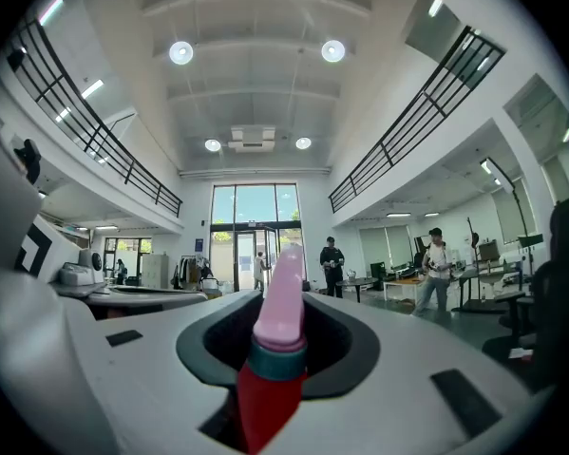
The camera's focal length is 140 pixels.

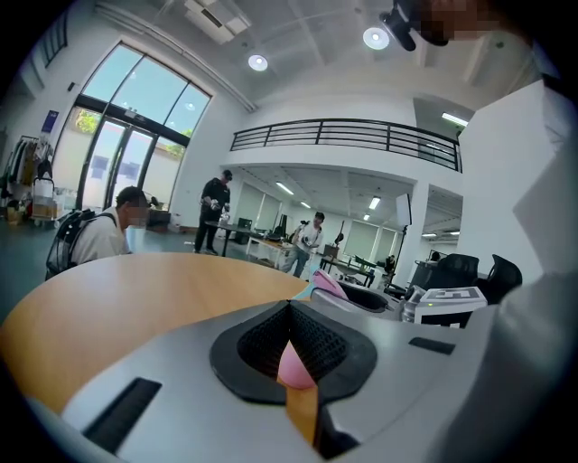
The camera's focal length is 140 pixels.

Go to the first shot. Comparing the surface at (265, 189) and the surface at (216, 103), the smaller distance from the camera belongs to the surface at (216, 103).
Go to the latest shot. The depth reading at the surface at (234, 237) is fifteen feet.
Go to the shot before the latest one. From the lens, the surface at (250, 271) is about fourteen feet away.
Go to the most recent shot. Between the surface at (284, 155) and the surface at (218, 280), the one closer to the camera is the surface at (218, 280).
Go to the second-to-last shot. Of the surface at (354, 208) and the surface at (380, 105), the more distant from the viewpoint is the surface at (354, 208).
